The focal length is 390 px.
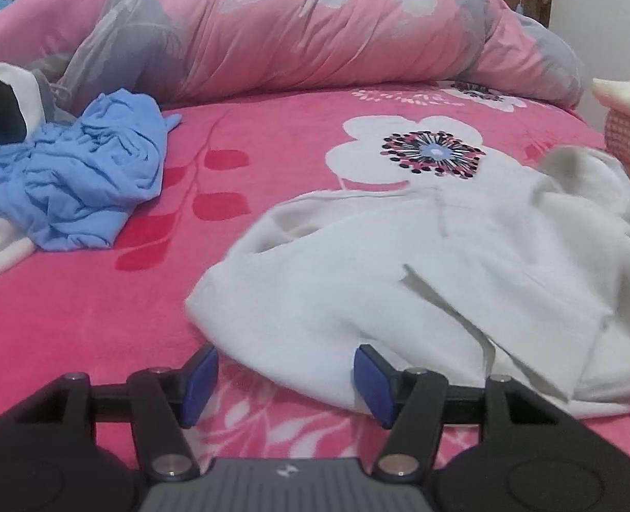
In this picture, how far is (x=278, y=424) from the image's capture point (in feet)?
0.488

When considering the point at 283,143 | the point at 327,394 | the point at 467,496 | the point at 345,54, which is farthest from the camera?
the point at 345,54

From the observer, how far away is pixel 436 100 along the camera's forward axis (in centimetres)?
58.7

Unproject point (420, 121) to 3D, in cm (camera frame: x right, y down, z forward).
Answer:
(14.3, -17.9, 48.3)

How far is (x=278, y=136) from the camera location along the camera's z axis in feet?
1.349

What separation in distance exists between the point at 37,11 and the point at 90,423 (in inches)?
21.38

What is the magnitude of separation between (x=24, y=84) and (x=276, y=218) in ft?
1.111

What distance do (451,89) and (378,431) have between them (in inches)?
27.59

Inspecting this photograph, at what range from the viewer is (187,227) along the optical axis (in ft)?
0.891

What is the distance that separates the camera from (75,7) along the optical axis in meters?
0.356

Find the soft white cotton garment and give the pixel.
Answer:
[437, 282]

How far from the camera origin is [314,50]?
0.510m

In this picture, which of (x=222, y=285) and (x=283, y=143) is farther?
(x=283, y=143)

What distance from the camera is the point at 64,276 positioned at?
0.700ft

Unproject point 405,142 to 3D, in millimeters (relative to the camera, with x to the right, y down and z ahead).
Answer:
(105, -129, 420)

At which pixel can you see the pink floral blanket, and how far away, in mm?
[77, 323], 183 mm

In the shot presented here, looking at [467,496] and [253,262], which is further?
[253,262]

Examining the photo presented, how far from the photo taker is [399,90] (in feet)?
1.985

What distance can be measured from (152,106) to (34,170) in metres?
0.202
